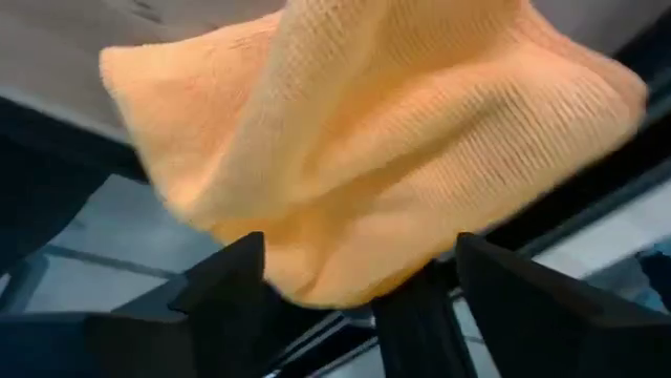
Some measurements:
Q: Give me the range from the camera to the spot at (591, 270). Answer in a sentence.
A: It's about 0.234 m away.
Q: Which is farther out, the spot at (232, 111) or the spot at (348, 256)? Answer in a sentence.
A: The farther one is the spot at (348, 256).
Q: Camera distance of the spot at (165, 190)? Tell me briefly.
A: Estimated at 0.126 m.
